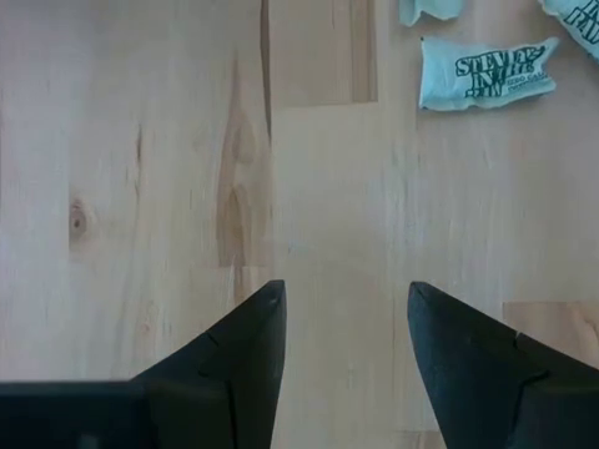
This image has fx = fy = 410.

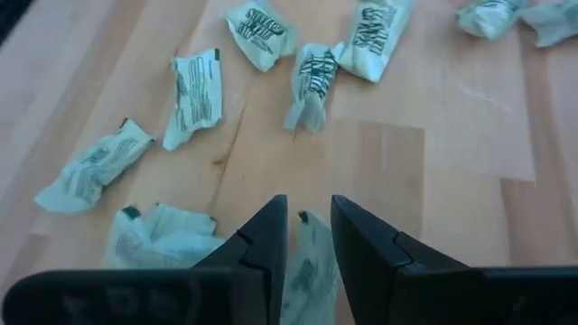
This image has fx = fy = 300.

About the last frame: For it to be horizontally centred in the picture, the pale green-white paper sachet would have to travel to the right.
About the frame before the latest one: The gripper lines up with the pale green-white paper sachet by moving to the right.
